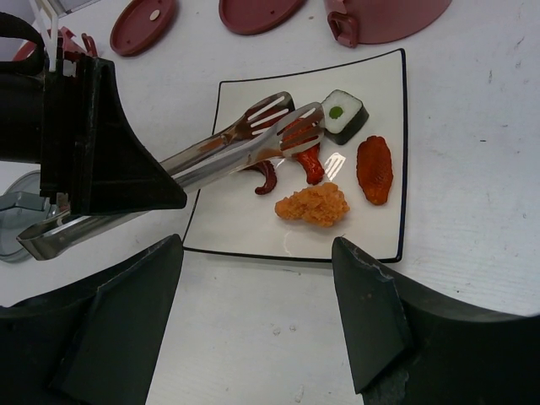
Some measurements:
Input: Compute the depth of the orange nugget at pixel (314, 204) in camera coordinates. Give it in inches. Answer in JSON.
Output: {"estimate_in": 11.1}
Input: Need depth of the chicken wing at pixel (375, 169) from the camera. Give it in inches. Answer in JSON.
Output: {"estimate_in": 11.4}
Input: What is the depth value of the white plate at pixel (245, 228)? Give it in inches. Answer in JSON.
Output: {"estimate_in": 13.3}
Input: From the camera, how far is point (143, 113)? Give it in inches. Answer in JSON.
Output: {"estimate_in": 19.1}
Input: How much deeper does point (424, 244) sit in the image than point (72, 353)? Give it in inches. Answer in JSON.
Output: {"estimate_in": 8.2}
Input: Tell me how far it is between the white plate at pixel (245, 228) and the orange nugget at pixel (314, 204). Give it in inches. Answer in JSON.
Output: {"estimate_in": 3.4}
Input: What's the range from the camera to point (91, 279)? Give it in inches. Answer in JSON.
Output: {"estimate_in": 3.7}
